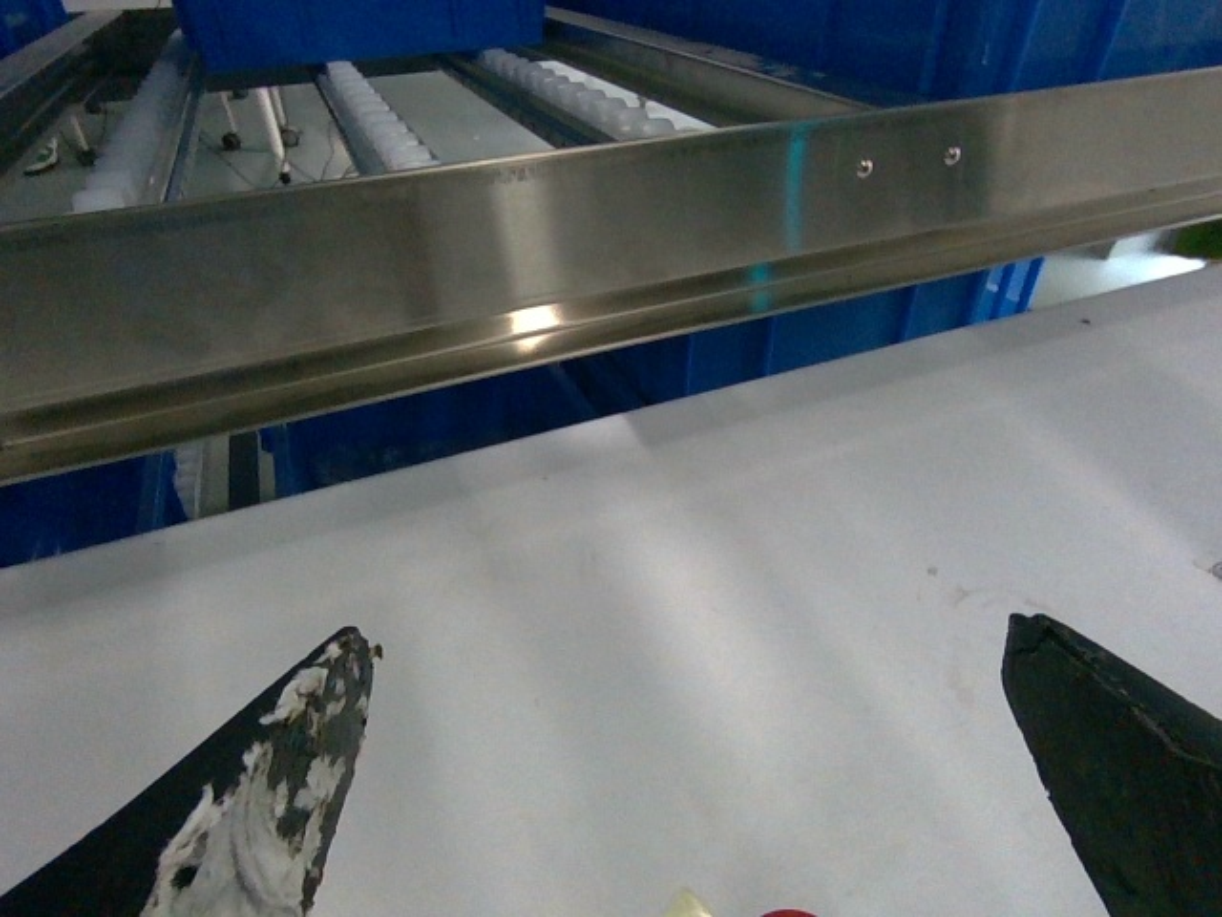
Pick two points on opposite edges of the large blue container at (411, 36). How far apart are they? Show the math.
Real size ≈ 31.7 cm
Edges: (188, 36), (539, 36)
Apparent size = 539 - 188 = 351 px
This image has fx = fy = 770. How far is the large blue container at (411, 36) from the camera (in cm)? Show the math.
Distance = focal length · real size / apparent size = 770 · 31.7 / 351 = 69.5 cm
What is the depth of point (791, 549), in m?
0.403
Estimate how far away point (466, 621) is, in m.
0.361
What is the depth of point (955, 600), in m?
0.384
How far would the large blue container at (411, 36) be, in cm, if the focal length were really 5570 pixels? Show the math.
Distance = focal length · real size / apparent size = 5570 · 31.7 / 351 = 503.0 cm
